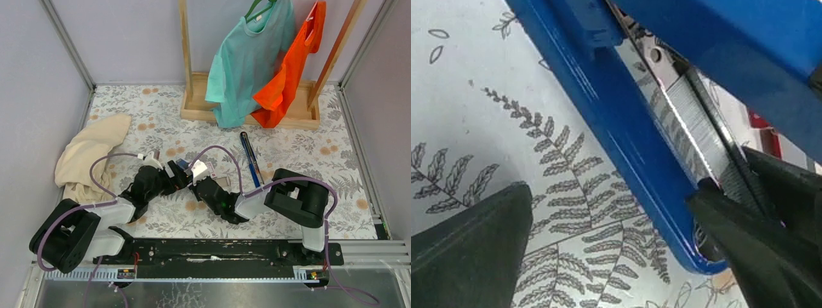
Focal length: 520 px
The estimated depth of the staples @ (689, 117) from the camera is 6.1 in.
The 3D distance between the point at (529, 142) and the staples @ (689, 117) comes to 1.9 in.
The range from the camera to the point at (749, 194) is 6.6 in.
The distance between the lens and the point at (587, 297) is 6.8 in.
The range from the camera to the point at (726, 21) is 4.3 in.
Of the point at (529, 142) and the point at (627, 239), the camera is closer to the point at (529, 142).
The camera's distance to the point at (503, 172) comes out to 6.0 in.
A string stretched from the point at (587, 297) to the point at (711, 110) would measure 2.9 in.
